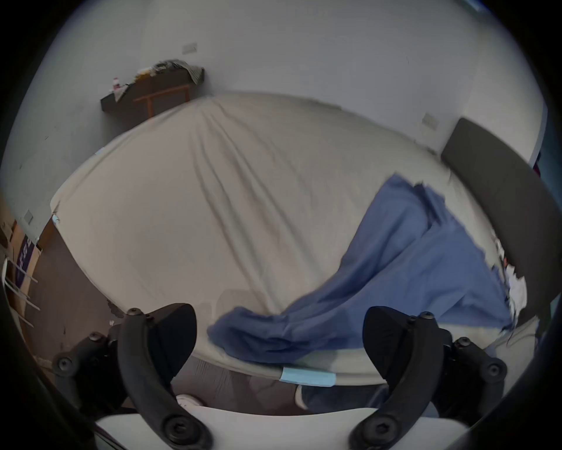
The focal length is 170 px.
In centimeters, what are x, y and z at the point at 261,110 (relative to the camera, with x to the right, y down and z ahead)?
(-8.7, -51.0, 62.2)

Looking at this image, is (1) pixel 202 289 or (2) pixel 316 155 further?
(2) pixel 316 155

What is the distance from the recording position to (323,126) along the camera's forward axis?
1.888 ft

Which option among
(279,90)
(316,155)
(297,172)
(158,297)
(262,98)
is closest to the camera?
(158,297)

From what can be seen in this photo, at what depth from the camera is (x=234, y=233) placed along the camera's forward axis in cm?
20.5

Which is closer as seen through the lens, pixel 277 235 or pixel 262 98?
pixel 277 235

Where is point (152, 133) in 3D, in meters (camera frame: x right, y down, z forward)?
(-0.443, -0.317, 0.401)

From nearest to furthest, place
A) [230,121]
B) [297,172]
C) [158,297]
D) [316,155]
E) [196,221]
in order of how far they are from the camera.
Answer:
[158,297] < [196,221] < [297,172] < [316,155] < [230,121]

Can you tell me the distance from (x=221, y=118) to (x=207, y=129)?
124 mm

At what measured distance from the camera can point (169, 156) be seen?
0.308 m

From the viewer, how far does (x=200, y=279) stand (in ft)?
0.534

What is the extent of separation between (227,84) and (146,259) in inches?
62.06

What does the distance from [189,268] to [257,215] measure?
0.368 ft

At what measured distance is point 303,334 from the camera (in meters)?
0.131

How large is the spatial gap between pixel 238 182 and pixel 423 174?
0.689m

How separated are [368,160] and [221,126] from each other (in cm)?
46.2

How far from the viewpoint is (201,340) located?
12.5cm

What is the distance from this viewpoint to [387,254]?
0.663ft

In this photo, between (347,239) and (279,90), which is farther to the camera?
(279,90)

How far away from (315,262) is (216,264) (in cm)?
11.6

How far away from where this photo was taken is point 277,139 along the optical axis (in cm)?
40.8

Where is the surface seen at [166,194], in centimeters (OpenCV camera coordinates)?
(-19.2, -5.3, 23.4)

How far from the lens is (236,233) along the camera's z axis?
206mm
